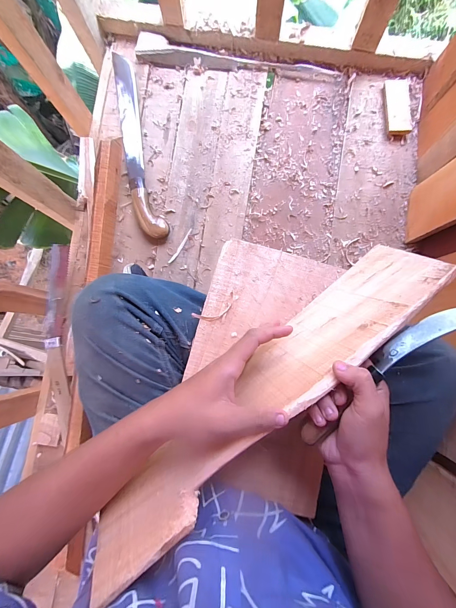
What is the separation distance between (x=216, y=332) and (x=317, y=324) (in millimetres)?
132

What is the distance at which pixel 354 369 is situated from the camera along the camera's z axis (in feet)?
0.828

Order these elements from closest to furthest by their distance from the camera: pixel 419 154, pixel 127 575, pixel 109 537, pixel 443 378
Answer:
pixel 127 575, pixel 109 537, pixel 443 378, pixel 419 154

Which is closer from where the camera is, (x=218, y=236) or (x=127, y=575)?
(x=127, y=575)

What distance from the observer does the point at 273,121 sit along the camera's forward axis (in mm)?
617

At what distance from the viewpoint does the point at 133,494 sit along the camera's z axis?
290mm

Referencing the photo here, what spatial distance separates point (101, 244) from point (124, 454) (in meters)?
0.397

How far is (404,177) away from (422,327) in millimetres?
471

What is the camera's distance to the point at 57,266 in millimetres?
574

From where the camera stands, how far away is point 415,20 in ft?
5.821

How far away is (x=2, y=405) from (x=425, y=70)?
3.448 ft

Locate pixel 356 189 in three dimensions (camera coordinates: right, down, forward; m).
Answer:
(0.273, -0.242, 0.594)

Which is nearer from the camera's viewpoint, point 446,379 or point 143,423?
point 143,423

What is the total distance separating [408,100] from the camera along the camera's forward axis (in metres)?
0.585

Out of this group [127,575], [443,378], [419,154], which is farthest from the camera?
[419,154]

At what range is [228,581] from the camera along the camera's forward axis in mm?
213

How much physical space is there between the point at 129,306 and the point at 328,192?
1.584ft

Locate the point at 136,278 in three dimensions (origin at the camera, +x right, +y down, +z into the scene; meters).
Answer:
(-0.128, -0.035, 0.392)

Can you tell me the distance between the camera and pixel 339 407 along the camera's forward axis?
0.266 meters

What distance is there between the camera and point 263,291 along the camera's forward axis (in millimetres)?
399

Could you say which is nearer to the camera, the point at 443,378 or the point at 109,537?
the point at 109,537

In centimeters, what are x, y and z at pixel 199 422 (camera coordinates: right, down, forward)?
(-2.5, 10.6, 25.2)

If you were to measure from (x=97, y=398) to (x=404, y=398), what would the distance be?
1.321ft
